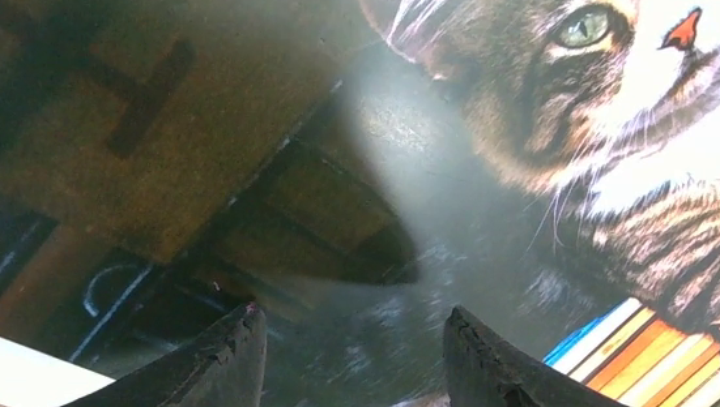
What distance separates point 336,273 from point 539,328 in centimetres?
7.8

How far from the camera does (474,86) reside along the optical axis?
0.133 m

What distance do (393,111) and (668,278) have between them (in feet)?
0.406

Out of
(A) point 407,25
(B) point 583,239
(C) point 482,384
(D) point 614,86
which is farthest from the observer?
(B) point 583,239

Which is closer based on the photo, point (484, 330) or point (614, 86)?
point (484, 330)

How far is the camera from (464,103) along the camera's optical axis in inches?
5.29

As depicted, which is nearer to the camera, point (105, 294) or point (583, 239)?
point (105, 294)

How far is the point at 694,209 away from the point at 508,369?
0.384ft

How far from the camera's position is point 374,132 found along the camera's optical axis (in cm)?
13.1

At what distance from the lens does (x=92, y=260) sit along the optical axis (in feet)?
0.413

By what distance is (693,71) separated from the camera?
0.489ft

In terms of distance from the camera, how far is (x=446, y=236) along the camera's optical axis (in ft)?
0.502

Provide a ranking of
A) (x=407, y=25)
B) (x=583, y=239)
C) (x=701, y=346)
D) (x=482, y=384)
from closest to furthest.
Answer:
1. (x=482, y=384)
2. (x=407, y=25)
3. (x=583, y=239)
4. (x=701, y=346)

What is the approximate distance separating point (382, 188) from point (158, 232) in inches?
2.10

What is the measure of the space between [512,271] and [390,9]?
0.087 m

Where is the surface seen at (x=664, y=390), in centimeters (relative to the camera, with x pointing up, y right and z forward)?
(-7.8, 12.7, 22.8)

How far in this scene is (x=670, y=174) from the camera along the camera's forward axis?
0.166 metres

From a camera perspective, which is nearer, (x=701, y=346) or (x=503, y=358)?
(x=503, y=358)

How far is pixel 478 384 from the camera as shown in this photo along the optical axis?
0.104m

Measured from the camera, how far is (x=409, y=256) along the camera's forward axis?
153mm

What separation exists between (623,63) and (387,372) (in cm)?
10.9

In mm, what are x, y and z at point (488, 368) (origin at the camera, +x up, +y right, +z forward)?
(-29, 23, 97)

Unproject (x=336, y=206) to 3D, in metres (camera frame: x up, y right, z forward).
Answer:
(-0.001, -0.006, 0.138)
